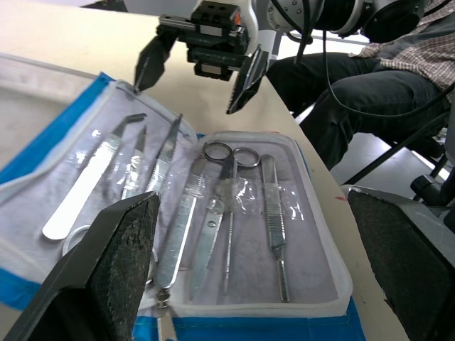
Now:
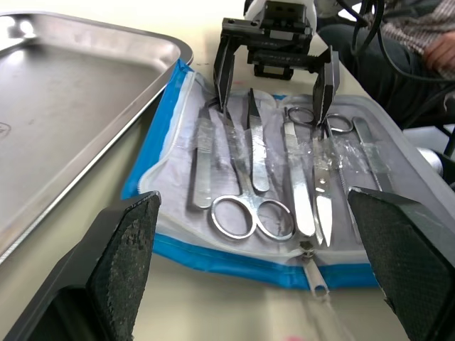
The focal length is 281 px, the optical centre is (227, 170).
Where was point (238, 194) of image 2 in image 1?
hidden
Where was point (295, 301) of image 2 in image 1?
out of view
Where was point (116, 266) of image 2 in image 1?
on the gripper
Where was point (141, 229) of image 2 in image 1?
on the gripper
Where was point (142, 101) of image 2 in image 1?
hidden
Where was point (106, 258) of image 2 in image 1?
on the gripper
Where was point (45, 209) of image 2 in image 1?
out of view
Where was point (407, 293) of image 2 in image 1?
on the gripper
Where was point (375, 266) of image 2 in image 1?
on the gripper
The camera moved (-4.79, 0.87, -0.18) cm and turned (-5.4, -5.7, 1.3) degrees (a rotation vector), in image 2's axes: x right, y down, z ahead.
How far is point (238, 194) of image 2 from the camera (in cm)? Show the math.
Same point in image 1: hidden, so can't triangulate
Depth by eye ≈ 15.8 cm
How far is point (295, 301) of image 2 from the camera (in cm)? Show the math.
Same point in image 1: out of view, so can't triangulate
Depth by eye ≈ 12.7 cm
